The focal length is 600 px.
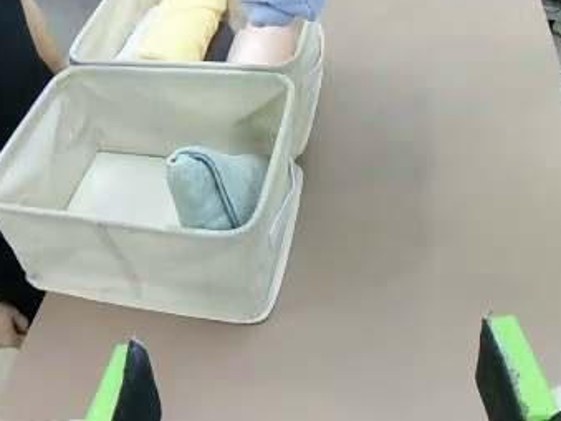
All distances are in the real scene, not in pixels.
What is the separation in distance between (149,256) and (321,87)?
0.40 metres

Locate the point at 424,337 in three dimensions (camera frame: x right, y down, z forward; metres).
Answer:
(0.140, 0.124, 0.564)

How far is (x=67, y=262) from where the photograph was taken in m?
0.56

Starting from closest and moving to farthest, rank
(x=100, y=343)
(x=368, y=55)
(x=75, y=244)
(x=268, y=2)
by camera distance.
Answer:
1. (x=268, y=2)
2. (x=75, y=244)
3. (x=100, y=343)
4. (x=368, y=55)

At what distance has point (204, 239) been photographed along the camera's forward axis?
48.5cm

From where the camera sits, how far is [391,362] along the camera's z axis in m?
0.55

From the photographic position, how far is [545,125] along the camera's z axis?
29.31 inches

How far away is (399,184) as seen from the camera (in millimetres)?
690

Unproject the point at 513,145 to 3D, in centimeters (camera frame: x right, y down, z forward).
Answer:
(29.9, -8.0, 72.3)

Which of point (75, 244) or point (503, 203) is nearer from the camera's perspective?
point (75, 244)

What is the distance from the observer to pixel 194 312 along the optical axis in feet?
1.92

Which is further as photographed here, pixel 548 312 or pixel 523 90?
pixel 523 90

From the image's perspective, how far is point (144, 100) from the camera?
673mm

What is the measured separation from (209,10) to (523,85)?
45.2 cm

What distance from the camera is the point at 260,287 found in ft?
1.83

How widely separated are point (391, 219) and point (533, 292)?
177 millimetres

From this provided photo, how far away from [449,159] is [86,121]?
0.45 metres

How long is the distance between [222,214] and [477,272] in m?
0.28

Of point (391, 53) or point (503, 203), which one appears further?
point (391, 53)

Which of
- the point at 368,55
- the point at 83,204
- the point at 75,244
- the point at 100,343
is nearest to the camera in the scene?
the point at 75,244

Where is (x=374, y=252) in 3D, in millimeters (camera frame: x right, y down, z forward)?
(100, 45, 631)

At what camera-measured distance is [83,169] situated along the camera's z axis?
28.22 inches

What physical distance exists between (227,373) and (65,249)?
193 mm
